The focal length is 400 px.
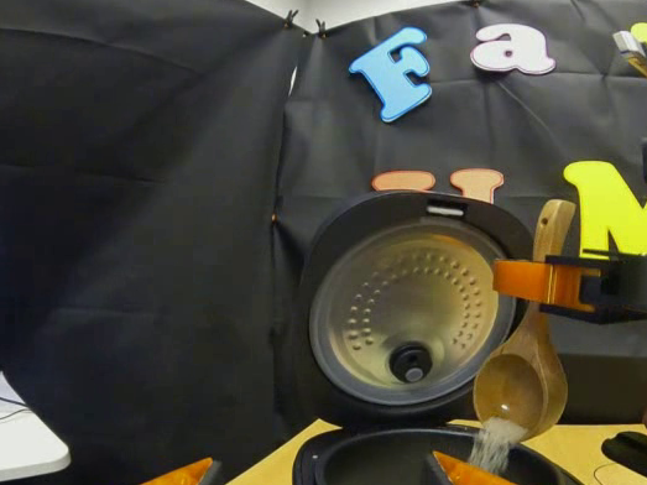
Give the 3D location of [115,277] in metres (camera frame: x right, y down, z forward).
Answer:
(-0.475, 0.076, 0.805)

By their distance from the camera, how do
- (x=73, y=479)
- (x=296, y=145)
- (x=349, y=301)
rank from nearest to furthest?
(x=349, y=301)
(x=73, y=479)
(x=296, y=145)

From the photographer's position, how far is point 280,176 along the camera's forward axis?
109.2 cm

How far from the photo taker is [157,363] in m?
0.822

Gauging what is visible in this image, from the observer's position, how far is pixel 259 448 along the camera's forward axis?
926 mm

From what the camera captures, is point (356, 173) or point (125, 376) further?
point (356, 173)

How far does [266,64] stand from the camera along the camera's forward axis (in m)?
1.105

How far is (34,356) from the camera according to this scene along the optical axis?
66.1 centimetres

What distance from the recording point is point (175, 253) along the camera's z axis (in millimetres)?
889

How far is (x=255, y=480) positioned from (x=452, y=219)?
1.498 ft

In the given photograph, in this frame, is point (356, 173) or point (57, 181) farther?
point (356, 173)

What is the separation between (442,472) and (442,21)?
1.224 m

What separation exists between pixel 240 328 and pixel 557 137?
91.4 cm

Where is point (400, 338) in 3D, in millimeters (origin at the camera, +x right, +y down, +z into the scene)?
(66, 92, 321)

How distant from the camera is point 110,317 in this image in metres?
0.785

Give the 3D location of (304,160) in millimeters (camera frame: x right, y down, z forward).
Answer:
(-51, -261, 1071)

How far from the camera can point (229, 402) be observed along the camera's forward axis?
905 millimetres

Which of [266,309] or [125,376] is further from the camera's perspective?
[266,309]

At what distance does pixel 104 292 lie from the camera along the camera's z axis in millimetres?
787

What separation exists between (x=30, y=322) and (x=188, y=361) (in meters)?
0.400

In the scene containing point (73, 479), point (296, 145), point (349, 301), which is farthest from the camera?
point (296, 145)

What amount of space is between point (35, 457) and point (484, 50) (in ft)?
4.250

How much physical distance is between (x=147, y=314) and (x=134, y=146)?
0.450 metres
